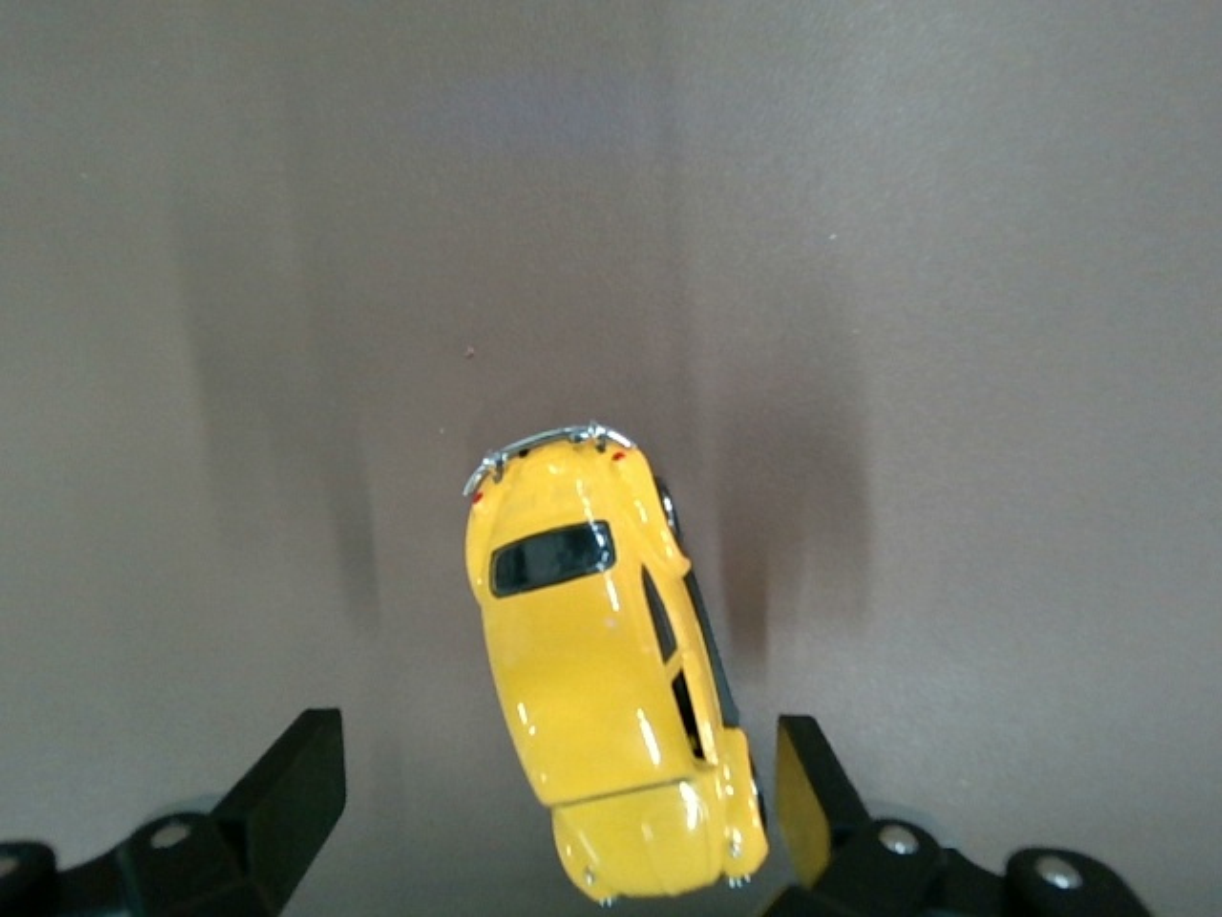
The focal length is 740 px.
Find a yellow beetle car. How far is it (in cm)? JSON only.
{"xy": [617, 705], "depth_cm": 14.6}
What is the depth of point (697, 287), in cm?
16.2
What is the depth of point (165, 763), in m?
0.20
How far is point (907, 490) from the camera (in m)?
0.16
